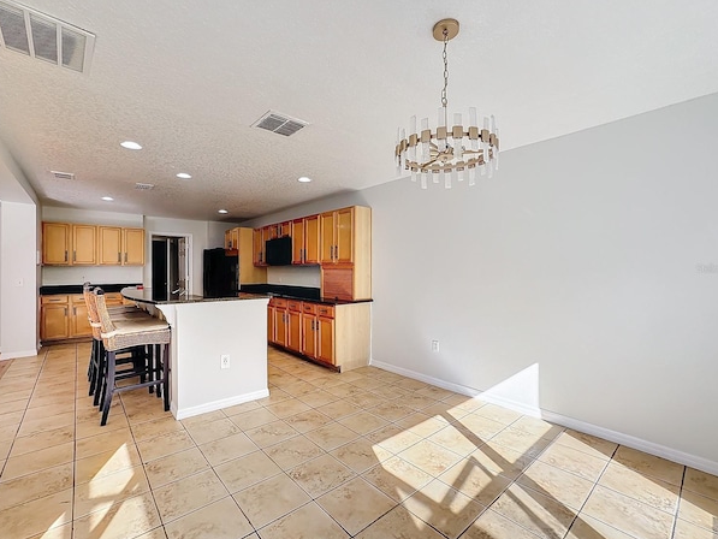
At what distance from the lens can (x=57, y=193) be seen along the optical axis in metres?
5.00

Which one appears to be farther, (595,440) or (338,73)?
(595,440)

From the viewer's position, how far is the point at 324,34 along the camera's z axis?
65.6 inches

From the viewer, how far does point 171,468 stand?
2.21 metres

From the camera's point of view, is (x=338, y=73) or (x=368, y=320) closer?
(x=338, y=73)

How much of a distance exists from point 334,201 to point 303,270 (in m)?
1.50

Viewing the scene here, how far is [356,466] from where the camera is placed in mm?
2258

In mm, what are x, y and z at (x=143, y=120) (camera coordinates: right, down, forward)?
(-1684, -1160, 2615)

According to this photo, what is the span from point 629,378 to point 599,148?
179 centimetres

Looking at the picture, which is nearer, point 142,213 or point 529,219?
point 529,219

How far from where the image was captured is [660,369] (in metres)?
2.42

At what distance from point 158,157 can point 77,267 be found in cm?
467

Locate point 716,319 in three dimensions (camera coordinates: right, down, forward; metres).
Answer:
(2.34, 0.33, 2.22)

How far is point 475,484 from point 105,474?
7.66ft

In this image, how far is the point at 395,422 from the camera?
115 inches

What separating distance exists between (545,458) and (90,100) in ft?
13.2

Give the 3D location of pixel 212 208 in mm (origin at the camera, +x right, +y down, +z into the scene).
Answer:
(-2785, -1149, 6355)

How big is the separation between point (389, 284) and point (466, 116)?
234cm

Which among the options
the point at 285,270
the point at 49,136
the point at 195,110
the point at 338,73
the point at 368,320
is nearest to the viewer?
the point at 338,73

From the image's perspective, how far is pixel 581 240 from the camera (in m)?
2.77

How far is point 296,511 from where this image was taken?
1831 millimetres

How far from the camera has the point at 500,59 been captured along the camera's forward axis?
185cm

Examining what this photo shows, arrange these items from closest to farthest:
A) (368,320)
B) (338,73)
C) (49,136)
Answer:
(338,73), (49,136), (368,320)
